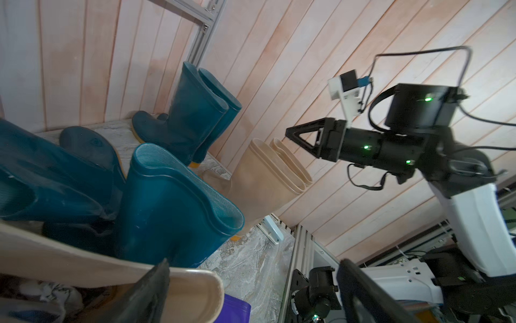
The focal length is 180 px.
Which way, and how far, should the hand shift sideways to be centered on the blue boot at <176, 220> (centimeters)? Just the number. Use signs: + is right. -10
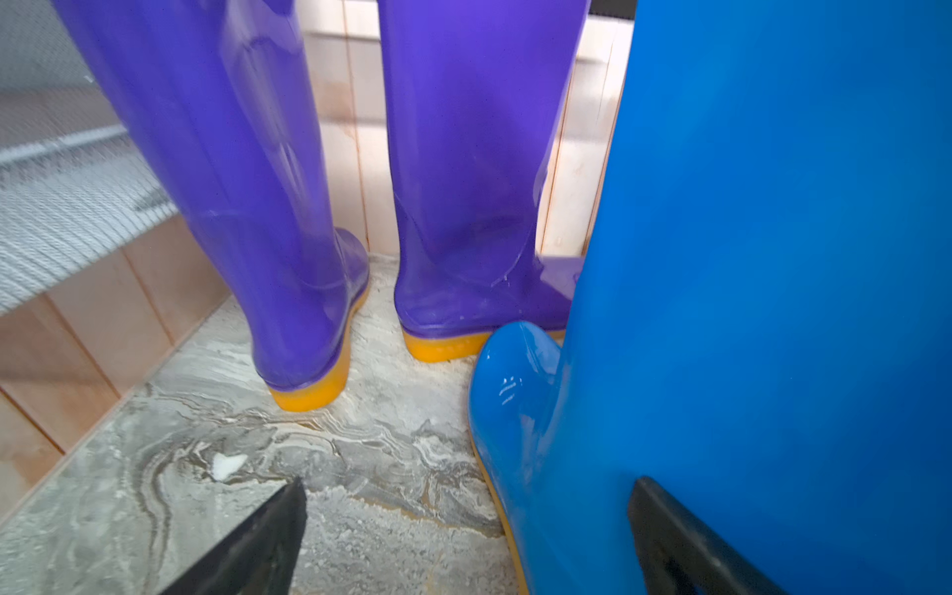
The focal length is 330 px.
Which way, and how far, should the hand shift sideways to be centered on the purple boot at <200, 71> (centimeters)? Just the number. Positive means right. -10
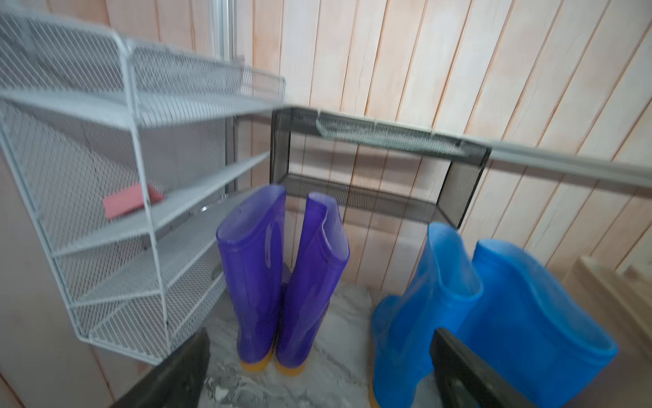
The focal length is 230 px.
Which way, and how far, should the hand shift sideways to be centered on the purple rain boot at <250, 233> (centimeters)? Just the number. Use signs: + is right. -8
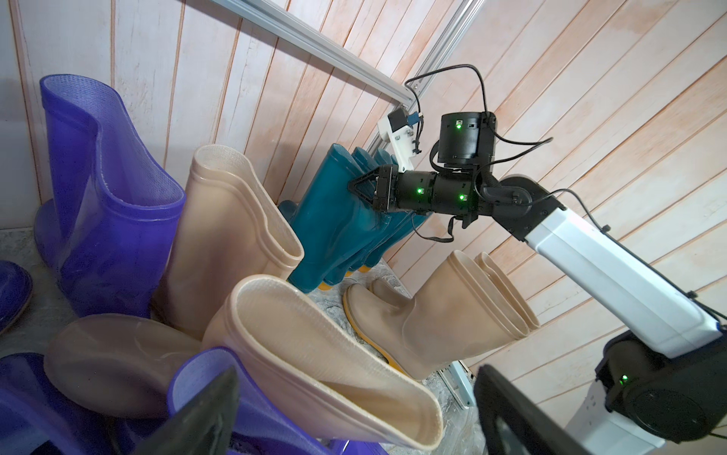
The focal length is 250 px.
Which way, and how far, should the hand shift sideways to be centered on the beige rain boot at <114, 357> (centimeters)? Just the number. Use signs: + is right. -23
